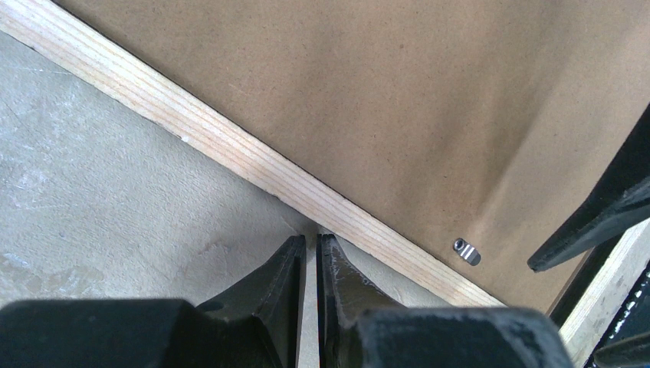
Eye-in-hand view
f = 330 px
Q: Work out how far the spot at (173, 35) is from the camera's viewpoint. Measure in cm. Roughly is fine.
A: The camera is 12 cm from the spot at (173, 35).
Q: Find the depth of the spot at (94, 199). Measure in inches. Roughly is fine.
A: It's 5 in away.
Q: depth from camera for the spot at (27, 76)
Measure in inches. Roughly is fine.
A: It's about 4 in away.
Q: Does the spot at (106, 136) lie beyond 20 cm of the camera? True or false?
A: False
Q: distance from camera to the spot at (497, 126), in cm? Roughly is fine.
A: Maybe 16 cm.
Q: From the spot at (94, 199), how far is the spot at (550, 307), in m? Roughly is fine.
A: Approximately 0.25 m.
